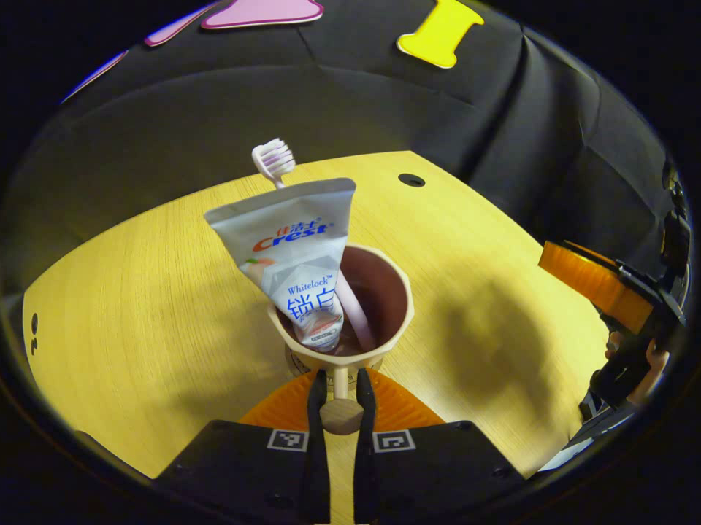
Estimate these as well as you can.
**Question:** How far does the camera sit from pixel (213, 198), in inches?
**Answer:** 12.4 in

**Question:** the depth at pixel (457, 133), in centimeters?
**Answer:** 47.2 cm

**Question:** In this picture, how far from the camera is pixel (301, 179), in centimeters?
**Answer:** 36.8 cm

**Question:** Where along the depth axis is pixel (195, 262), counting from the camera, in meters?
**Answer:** 0.238 m

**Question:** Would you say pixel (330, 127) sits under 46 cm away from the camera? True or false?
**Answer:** true

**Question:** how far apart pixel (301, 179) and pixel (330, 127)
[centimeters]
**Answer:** 11.5 cm

